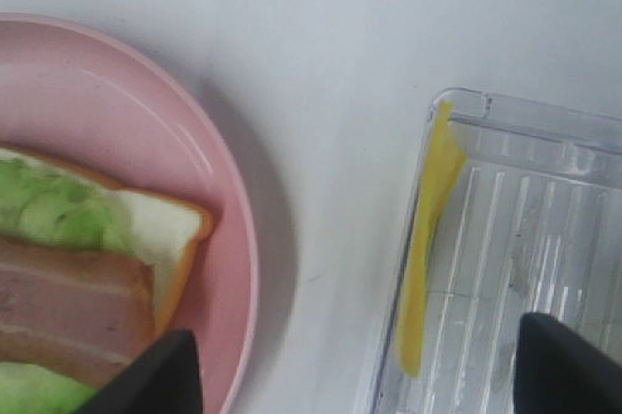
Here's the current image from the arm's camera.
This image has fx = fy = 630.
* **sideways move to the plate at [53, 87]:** 11.9 centimeters to the left
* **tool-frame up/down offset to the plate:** 2.3 centimeters up
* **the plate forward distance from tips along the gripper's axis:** 16.7 centimeters
